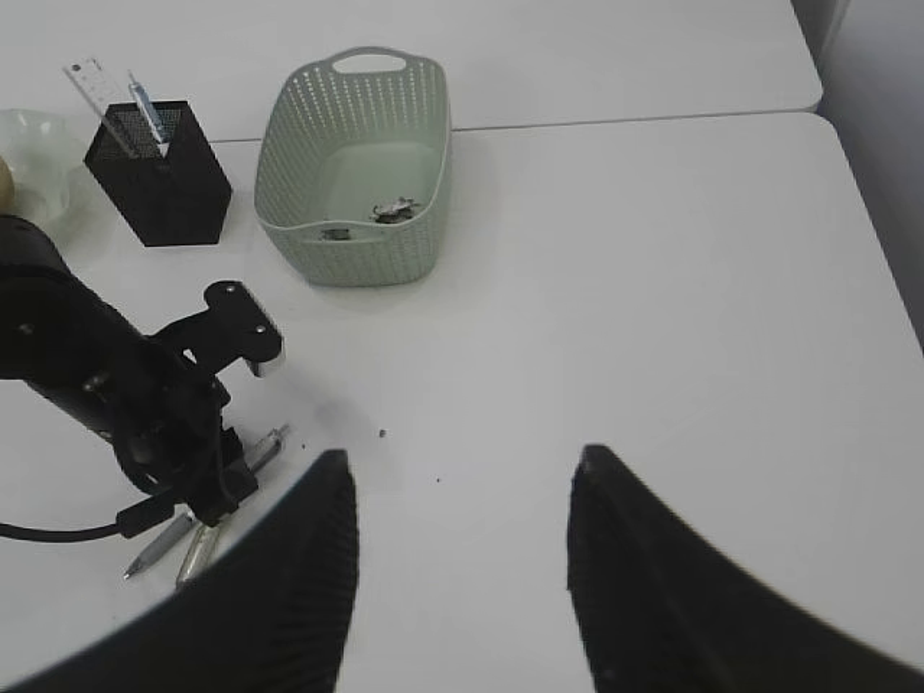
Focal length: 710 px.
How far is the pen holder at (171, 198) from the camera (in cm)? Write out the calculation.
True size ≈ 9.5 cm
Edge pixels: (112, 201), (211, 149)
Apparent size = sqrt((211 - 112)^2 + (201 - 149)^2) = 112 px
Distance = focal length * true size / apparent size = 710 * 9.5 / 112 = 60.2 cm
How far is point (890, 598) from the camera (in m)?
0.45
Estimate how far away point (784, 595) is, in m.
0.45
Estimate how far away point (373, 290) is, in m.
0.62
